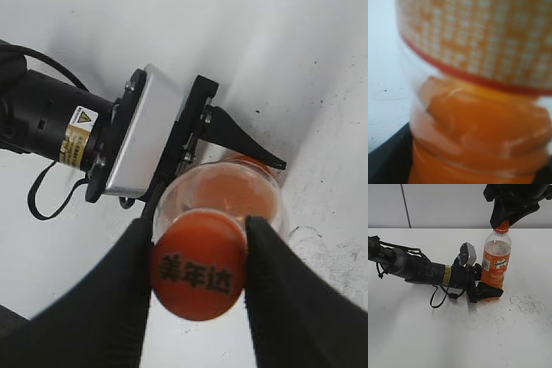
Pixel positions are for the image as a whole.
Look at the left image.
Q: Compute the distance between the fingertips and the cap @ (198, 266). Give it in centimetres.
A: 1.7
